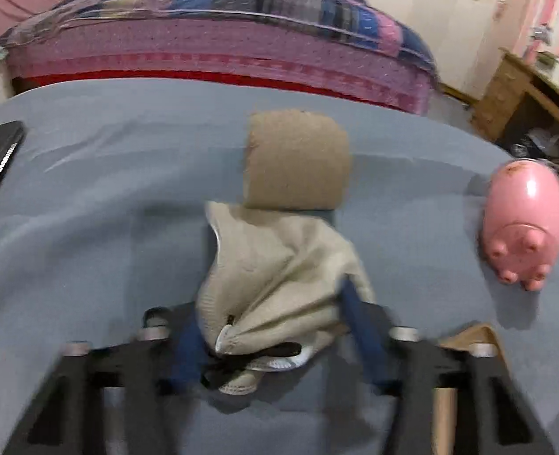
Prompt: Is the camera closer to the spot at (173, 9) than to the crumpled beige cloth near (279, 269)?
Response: No.

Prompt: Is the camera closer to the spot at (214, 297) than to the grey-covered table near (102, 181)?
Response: Yes.

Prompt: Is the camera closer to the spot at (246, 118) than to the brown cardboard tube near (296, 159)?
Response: No.

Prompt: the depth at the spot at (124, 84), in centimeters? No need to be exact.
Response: Close to 21 centimeters.

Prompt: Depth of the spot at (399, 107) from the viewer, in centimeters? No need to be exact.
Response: I'd estimate 90 centimeters.

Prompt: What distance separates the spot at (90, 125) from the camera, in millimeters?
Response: Somewhere near 166 millimeters.

